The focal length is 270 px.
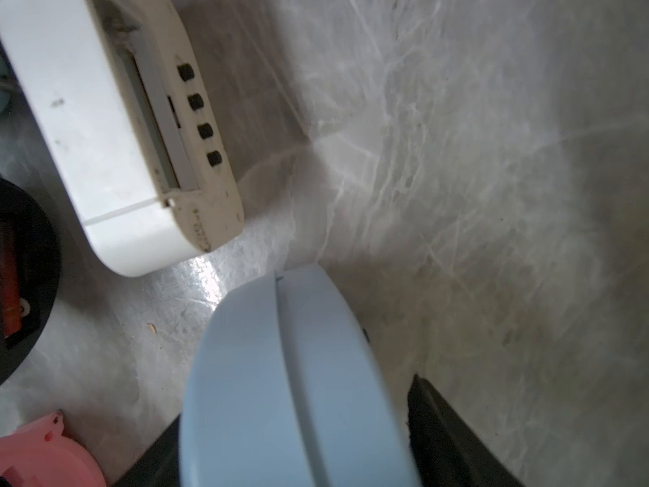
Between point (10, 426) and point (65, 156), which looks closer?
point (65, 156)

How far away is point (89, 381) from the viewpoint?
0.15 m

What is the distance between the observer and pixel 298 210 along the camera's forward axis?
12.4 centimetres

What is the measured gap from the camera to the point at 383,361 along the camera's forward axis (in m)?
0.14

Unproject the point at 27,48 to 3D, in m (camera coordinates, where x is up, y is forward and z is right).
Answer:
(0.045, 0.063, -0.074)

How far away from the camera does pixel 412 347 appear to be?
0.447 ft

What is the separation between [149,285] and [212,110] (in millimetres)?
87

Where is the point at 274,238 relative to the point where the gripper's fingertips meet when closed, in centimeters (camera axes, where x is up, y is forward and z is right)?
(5.3, 3.2, -1.9)

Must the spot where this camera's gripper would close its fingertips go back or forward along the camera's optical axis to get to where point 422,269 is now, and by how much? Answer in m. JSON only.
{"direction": "forward", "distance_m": 0.032}

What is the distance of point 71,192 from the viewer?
71mm

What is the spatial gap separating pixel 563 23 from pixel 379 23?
0.07m

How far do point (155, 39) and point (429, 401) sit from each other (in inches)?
5.43

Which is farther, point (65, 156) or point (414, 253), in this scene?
point (414, 253)

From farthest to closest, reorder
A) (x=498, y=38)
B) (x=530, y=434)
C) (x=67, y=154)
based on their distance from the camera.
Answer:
(x=530, y=434), (x=498, y=38), (x=67, y=154)

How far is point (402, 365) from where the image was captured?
139 mm

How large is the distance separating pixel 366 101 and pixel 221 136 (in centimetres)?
6.4

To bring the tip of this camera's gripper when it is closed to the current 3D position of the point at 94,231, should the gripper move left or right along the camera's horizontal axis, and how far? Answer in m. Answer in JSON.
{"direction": "left", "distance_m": 0.061}

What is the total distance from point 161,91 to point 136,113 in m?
0.02

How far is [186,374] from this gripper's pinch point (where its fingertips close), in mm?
90

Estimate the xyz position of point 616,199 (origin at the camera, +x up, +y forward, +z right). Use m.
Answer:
(0.017, 0.117, 0.117)

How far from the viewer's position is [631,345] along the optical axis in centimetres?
13.0

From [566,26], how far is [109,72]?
5.92 inches

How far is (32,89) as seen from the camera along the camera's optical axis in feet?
0.21

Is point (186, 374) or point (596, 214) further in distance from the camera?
point (186, 374)

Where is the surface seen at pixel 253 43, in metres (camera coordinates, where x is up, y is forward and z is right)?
(0.076, 0.109, -0.029)

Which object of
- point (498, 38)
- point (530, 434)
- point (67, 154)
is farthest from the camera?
point (530, 434)

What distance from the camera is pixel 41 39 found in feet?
0.20
